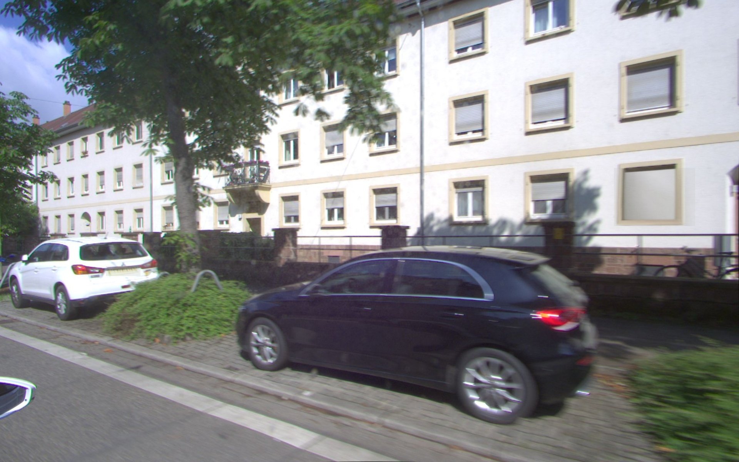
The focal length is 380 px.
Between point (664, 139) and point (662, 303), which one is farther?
point (664, 139)

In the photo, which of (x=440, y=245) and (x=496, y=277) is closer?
(x=496, y=277)

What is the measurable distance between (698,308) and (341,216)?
1370 centimetres

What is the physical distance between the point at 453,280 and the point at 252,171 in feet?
57.2

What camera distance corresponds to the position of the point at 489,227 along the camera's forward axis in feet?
45.0

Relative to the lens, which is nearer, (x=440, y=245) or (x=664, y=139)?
(x=664, y=139)

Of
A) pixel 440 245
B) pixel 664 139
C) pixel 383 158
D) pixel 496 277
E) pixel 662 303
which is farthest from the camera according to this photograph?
pixel 383 158

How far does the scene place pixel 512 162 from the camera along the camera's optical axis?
43.5 feet

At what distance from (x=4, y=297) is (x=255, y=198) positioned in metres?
11.1

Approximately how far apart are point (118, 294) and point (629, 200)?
13523 millimetres

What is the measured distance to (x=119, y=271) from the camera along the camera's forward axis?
8014 mm

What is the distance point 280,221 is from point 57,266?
38.6 ft

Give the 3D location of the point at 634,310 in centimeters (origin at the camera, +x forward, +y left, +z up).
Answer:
(643, -449, -118)

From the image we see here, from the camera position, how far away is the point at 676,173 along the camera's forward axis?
35.9ft

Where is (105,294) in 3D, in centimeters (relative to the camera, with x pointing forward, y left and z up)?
(766, 536, -109)

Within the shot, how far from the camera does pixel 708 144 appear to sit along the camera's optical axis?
34.5 ft

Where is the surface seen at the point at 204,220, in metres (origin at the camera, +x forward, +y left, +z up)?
(22.55, 9.85, 1.00)

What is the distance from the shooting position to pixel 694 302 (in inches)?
238

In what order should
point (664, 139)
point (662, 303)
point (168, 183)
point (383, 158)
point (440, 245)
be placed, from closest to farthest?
point (662, 303) < point (664, 139) < point (440, 245) < point (383, 158) < point (168, 183)

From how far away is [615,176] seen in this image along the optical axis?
11.7 metres

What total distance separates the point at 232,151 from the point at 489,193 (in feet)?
29.0

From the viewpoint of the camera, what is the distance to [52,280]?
785 centimetres

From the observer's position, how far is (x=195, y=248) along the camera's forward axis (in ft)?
22.8
